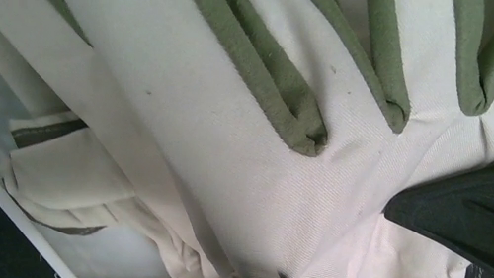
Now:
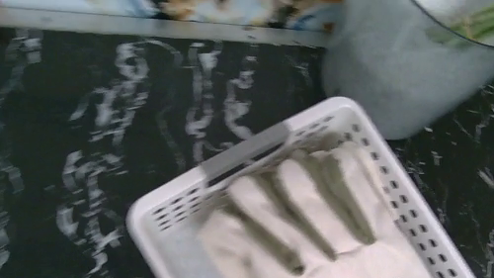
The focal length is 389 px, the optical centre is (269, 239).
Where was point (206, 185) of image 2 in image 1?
out of view
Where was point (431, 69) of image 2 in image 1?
out of view
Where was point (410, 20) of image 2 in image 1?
out of view
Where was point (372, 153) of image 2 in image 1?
out of view
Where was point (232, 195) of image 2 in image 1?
out of view
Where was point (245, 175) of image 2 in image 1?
out of view
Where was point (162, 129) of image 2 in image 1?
out of view
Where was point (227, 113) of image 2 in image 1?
out of view
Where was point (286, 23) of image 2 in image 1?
out of view
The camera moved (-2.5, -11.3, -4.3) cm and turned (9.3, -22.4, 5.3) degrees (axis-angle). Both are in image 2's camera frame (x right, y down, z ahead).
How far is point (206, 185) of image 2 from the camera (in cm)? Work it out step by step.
Same point in image 1: out of view, so can't triangulate
Depth ≈ 30.4 cm
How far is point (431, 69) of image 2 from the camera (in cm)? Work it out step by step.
Same point in image 1: out of view, so can't triangulate
Depth ≈ 30.4 cm
